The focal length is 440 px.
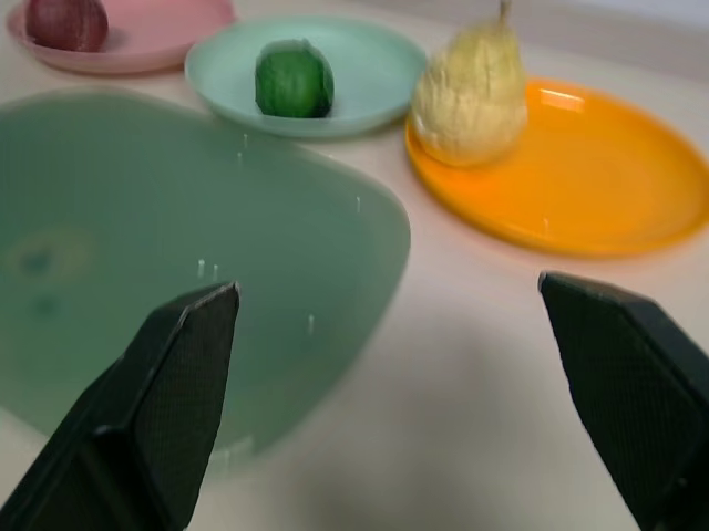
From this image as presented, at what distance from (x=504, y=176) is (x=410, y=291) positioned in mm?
119

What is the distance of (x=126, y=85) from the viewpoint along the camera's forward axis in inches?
13.92

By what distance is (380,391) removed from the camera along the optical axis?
0.597 feet

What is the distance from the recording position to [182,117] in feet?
1.05

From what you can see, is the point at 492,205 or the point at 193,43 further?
the point at 193,43

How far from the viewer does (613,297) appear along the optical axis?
0.08 m

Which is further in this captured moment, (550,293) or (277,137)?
(277,137)

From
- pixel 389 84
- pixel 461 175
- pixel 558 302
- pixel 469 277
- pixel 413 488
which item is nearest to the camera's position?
pixel 558 302

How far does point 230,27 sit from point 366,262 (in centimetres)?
28.8

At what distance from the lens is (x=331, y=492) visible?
155 millimetres

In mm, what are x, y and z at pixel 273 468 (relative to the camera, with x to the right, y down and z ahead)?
(-28, 74, 159)

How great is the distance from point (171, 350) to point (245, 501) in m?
0.11

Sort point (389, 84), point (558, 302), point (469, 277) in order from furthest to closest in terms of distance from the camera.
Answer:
point (389, 84) > point (469, 277) > point (558, 302)

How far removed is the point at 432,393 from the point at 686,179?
8.82 inches

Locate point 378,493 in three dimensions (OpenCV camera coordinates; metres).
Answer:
(0.010, 0.081, 0.155)

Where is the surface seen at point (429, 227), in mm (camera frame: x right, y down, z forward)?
(46, -22, 250)

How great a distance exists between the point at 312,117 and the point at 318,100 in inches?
0.49

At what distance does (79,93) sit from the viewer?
0.34 m

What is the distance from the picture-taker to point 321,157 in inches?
11.51

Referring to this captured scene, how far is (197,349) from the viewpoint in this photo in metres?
0.07

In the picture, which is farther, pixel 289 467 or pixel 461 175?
pixel 461 175

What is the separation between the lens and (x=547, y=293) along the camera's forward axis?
97 mm

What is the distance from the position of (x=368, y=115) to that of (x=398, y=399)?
19.9 cm
